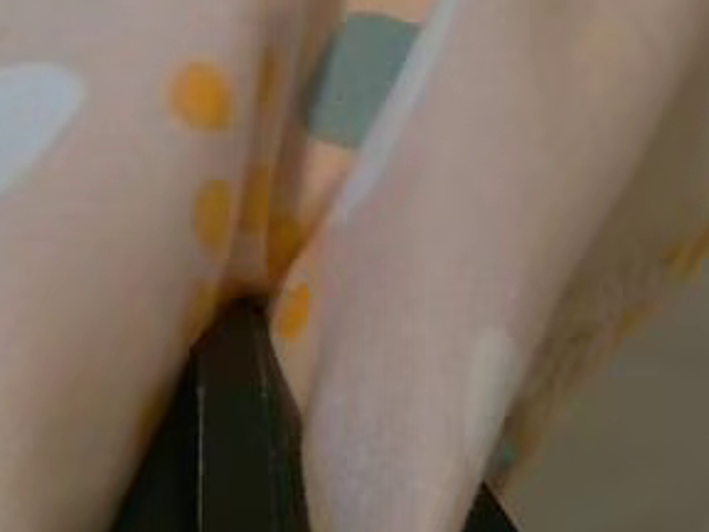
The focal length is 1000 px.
Q1. Give me the depth of the surface at (321, 370). Give it in inches.
A1. 3.2

Q2. Give me the depth of the surface at (331, 77). Give it in inches.
A2. 4.1

Q3. Give me the depth of the surface at (124, 62). Give it in inches.
A3. 3.7

Q4. Give me the depth of the surface at (338, 131). Give it in inches.
A4. 3.9

Q5. Give me the depth of the surface at (200, 501). Give it in inches.
A5. 2.7

Q6. Give me the depth of the surface at (45, 461). Give it in inches.
A6. 2.7

Q7. Report the depth value at the surface at (166, 168). Give it in inches.
A7. 3.3

Q8. Estimate the distance that separates the surface at (200, 501) and the surface at (338, 131). Give it in inches.
A8. 1.7

